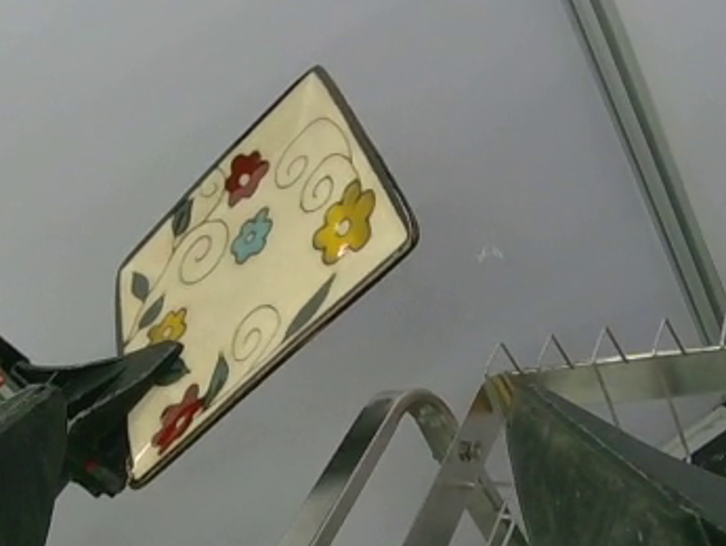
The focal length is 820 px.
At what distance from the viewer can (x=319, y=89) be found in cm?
52.1

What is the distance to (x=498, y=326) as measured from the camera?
85.9 cm

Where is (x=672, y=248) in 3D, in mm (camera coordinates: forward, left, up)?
(887, -322, 25)

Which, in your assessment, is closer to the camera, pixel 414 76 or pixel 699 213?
pixel 414 76

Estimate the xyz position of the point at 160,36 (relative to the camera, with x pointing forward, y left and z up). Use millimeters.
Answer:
(700, 175, 203)

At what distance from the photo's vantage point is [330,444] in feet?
2.74

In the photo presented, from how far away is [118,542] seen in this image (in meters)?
0.79

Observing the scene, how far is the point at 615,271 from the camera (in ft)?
2.91

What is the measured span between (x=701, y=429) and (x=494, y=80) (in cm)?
43.8

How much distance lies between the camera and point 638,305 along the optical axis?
905 millimetres

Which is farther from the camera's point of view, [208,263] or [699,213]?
[699,213]

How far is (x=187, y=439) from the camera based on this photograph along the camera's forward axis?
1.409 ft

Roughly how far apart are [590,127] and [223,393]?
0.54m

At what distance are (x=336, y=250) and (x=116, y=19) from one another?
38.3 centimetres

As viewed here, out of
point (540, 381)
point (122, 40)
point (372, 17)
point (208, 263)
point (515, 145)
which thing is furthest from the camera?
point (515, 145)

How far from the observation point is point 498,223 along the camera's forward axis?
832 millimetres

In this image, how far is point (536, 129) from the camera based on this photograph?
820 mm

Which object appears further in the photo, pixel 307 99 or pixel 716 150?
pixel 716 150

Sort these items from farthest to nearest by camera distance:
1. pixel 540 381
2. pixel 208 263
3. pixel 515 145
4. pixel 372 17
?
pixel 515 145 > pixel 372 17 > pixel 208 263 > pixel 540 381

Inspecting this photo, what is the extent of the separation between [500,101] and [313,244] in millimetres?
419

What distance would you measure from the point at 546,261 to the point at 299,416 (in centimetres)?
29.7

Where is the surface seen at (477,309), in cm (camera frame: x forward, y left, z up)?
(84.7, -11.5, -3.8)

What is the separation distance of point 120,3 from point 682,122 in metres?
0.52
